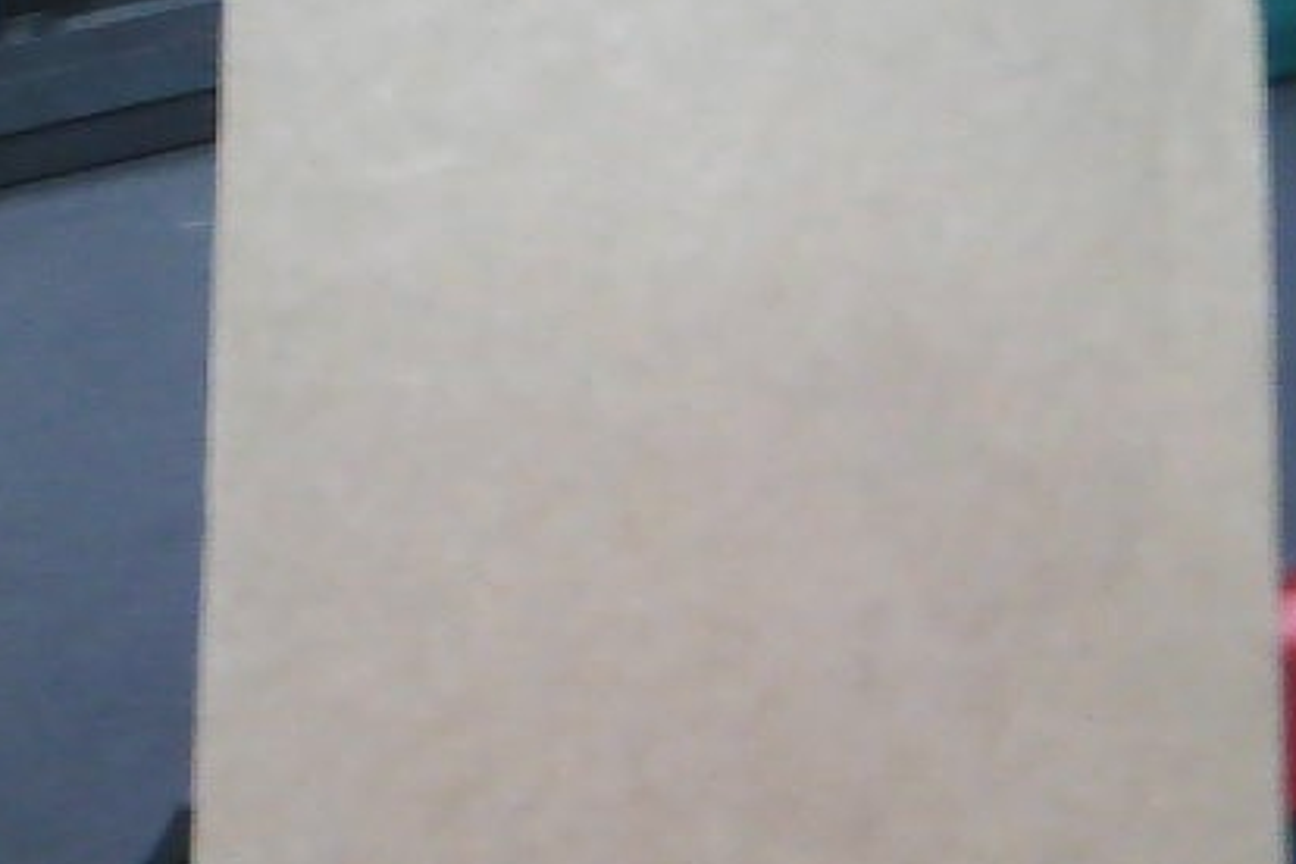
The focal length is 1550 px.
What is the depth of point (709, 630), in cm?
7.5
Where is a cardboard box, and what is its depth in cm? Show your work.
Pixel: (740, 571)
Edge pixels: (208, 535), (1275, 535)
Size in the image = 1275 - 208 = 1067 px
True size ~ 5.2 cm
Distance from the camera = focal length * true size / size in the image = 1550 * 5.2 / 1067 = 7.6 cm
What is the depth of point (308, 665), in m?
0.075
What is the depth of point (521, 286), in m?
0.077
